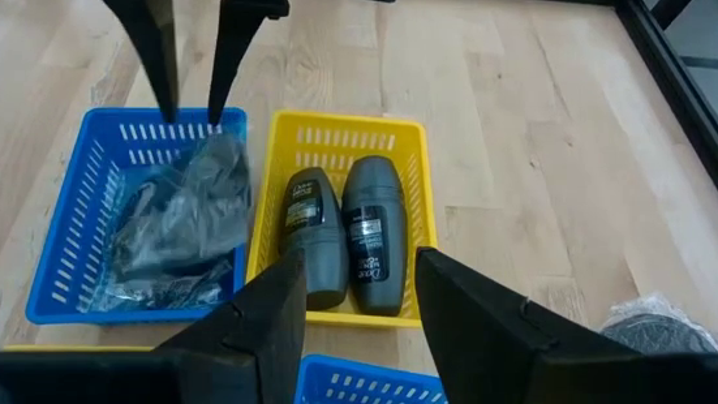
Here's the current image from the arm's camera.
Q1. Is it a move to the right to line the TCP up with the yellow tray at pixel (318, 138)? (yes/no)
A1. No

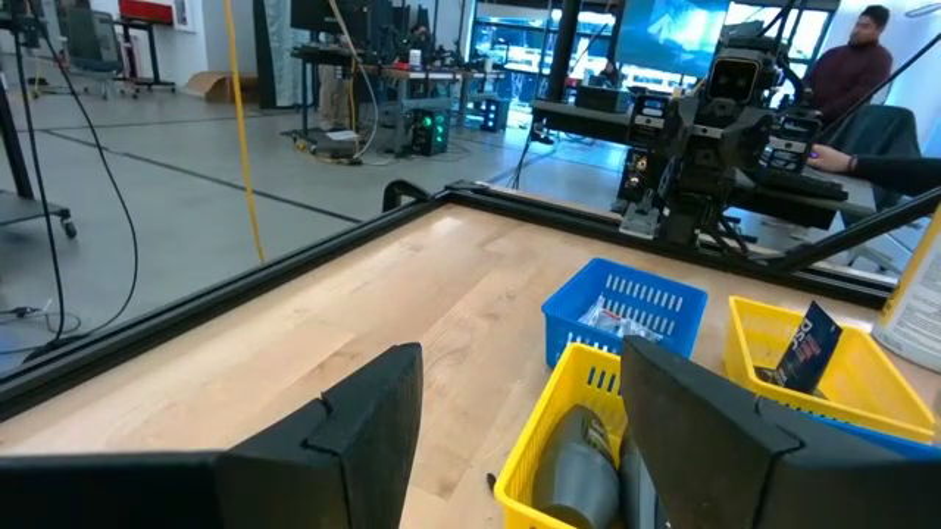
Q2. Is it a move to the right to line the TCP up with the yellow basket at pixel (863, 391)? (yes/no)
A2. Yes

